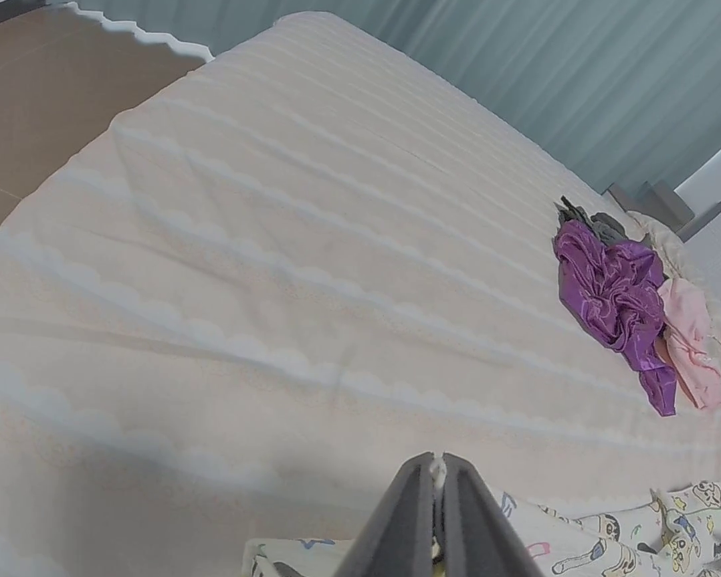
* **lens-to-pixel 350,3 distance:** 1.08 m
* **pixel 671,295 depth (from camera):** 0.51 m
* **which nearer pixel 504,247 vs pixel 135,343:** Pixel 135,343
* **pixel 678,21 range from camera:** 0.81 m
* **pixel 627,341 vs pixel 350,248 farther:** Pixel 627,341
